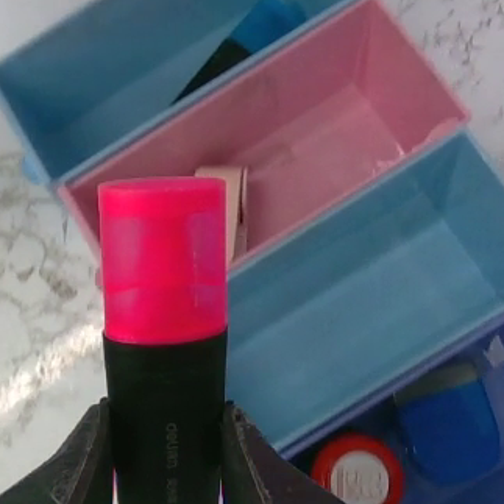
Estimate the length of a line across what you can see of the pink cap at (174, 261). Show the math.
Actual size ≈ 2.7 cm
Opposite edges: (100, 261), (227, 261)
Apparent size = 227 − 100 = 127 px
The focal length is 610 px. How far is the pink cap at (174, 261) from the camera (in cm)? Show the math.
Depth = focal length × actual size ÷ apparent size = 610 × 2.7 ÷ 127 = 13.0 cm
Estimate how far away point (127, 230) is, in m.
0.121
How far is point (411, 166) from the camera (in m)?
0.257
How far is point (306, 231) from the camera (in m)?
0.263
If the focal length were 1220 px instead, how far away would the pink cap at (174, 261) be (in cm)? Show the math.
Depth = focal length × actual size ÷ apparent size = 1220 × 2.7 ÷ 127 = 25.9 cm
